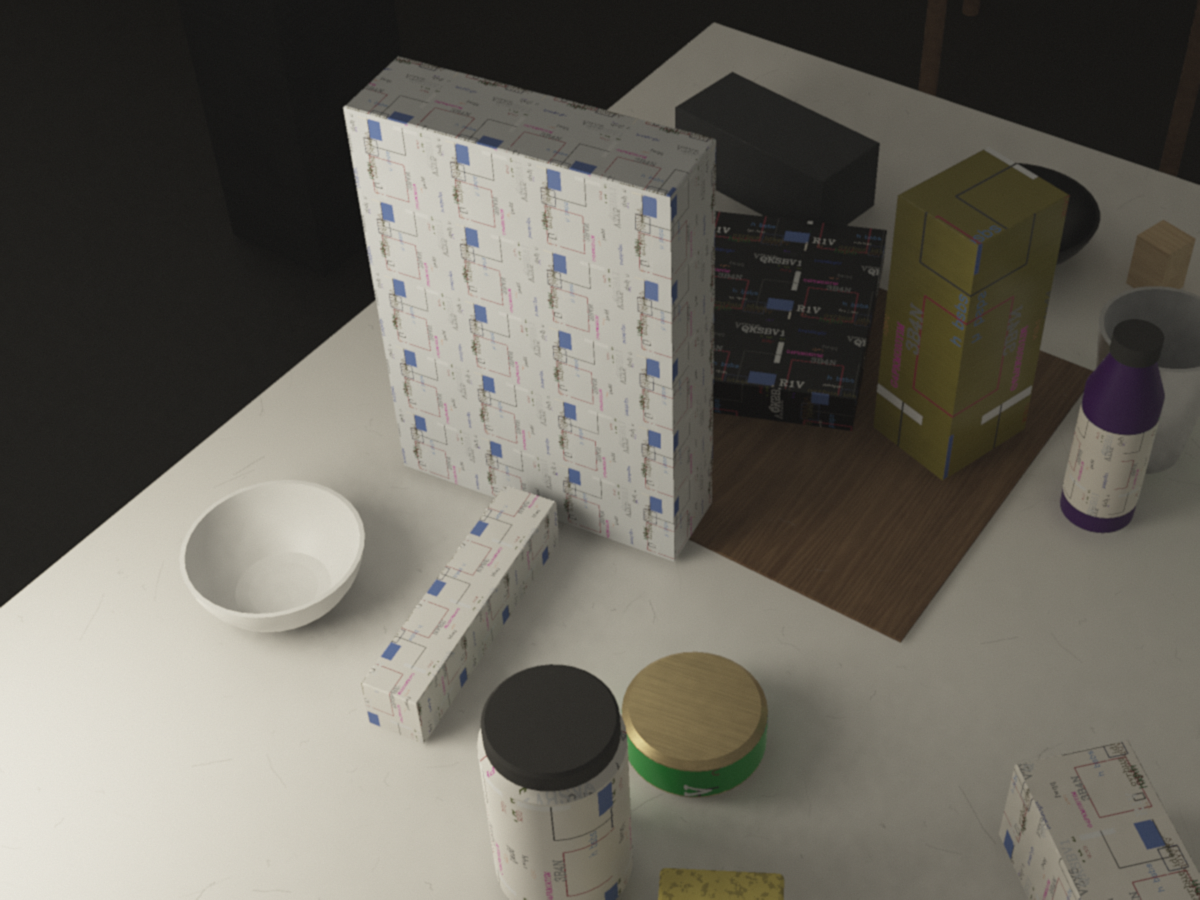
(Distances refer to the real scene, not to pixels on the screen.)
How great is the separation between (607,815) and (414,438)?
366mm

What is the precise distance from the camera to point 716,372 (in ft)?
3.902

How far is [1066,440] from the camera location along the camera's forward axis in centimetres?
117.8

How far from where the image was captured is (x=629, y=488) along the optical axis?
108.0cm

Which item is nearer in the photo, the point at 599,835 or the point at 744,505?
the point at 599,835

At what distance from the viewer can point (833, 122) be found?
4.435 ft

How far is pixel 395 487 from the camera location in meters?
1.171

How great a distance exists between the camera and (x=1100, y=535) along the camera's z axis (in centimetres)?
111.5

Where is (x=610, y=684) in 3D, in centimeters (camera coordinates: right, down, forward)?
(0.6, 14.4, 104.4)

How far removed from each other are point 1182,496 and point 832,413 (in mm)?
238

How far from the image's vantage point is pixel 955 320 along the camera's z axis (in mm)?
1059

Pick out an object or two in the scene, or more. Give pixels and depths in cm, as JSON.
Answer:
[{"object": "box", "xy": [461, 614], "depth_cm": 103.6}]

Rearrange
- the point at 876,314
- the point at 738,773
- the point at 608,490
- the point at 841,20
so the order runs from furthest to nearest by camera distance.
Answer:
the point at 841,20 > the point at 876,314 > the point at 608,490 > the point at 738,773

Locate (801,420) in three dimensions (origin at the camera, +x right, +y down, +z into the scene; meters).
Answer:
(0.141, -0.021, 1.191)

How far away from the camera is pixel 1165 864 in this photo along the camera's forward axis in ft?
2.836

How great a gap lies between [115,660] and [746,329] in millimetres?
488

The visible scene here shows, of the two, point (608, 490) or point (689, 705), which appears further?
point (608, 490)

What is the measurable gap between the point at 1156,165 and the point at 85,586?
78.68 inches
